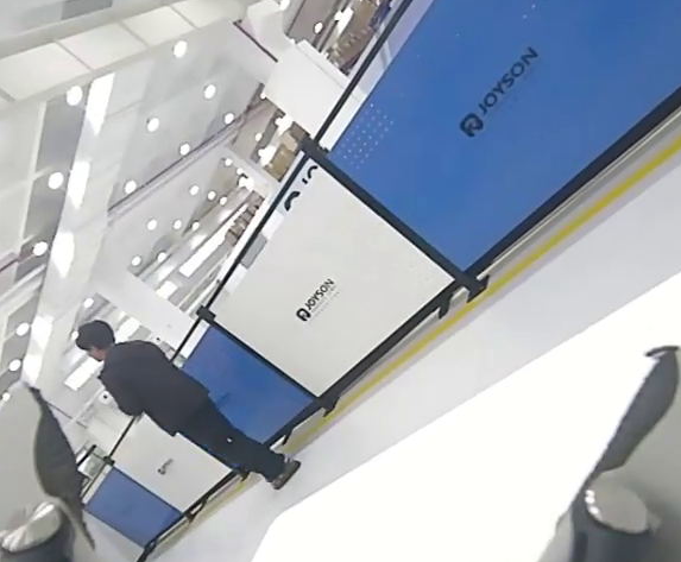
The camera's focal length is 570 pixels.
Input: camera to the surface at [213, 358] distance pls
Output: It's roughly 362.6 centimeters from the lens.
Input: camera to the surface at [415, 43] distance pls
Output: It's roughly 231.1 centimeters from the lens.
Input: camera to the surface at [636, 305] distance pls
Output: It's roughly 43.5 centimeters from the lens.
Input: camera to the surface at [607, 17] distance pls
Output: It's roughly 206.1 centimeters from the lens.
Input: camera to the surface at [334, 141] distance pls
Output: It's roughly 261.9 centimeters from the lens.
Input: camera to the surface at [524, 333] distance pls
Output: It's roughly 202.6 centimeters from the lens.
